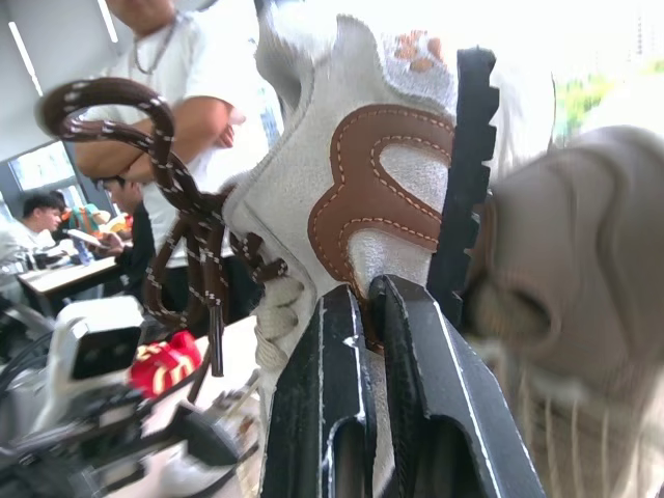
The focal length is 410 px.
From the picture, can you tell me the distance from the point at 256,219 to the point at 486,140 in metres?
0.068

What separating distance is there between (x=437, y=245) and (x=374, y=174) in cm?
2.5

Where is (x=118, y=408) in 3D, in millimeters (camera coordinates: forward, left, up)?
(247, 130, -97)

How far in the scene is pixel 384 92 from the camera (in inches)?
4.14

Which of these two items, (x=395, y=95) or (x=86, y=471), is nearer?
(x=395, y=95)

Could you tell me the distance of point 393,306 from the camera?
0.080 meters

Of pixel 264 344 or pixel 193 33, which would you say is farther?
pixel 193 33

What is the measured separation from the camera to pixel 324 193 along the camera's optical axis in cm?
11.0

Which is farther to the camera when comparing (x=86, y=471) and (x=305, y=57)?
(x=86, y=471)

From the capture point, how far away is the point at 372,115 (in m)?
0.106

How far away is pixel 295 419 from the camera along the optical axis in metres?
0.061

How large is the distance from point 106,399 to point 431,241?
236 mm

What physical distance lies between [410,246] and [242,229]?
0.053m

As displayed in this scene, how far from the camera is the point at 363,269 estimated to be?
104 mm

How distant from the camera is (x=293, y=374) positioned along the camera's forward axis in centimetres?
6.8

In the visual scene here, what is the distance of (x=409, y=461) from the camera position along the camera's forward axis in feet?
0.203

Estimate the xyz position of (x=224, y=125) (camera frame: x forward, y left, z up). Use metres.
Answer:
(0.873, 0.230, 0.273)

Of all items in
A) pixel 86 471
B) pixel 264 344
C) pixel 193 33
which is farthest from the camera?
pixel 193 33

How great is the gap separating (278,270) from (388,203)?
1.62 inches

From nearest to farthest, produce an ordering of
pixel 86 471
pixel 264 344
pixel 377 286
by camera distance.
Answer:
pixel 377 286 → pixel 264 344 → pixel 86 471

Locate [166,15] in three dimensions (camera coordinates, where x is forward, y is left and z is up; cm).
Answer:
(91.5, 37.4, 54.0)

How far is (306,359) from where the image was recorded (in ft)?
0.227
